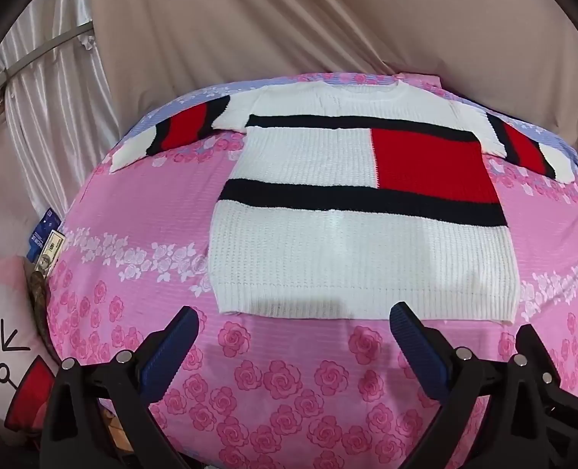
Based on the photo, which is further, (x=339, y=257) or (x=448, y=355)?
(x=339, y=257)

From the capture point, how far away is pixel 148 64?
52.0 centimetres

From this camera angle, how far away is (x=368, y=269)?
23.3 centimetres

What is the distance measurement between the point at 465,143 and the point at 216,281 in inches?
18.26

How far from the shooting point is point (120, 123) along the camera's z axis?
26.77 inches

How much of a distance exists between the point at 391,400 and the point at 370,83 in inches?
25.16

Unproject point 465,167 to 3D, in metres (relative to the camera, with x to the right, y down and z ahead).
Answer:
(0.283, -0.109, 0.285)

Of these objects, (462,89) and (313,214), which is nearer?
(313,214)

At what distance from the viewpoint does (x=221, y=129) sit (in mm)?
438

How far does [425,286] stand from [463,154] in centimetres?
26.3

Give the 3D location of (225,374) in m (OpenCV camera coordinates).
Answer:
(-0.064, 0.140, 0.198)

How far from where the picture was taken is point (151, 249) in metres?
0.300

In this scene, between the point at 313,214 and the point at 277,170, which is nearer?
the point at 313,214

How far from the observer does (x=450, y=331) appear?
18.5 cm

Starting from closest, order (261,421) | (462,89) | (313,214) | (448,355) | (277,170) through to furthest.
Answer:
(448,355), (261,421), (313,214), (277,170), (462,89)

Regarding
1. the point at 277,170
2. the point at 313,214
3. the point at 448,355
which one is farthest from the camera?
the point at 277,170

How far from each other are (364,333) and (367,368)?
36mm

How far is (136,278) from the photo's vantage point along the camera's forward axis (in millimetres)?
276

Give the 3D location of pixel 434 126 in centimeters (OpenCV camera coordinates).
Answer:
(27.9, -21.0, 35.1)

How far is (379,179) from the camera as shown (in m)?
0.296

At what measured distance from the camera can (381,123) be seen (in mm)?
370

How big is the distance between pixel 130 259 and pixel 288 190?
10.17 inches

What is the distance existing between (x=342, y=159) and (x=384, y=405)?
31.7 cm
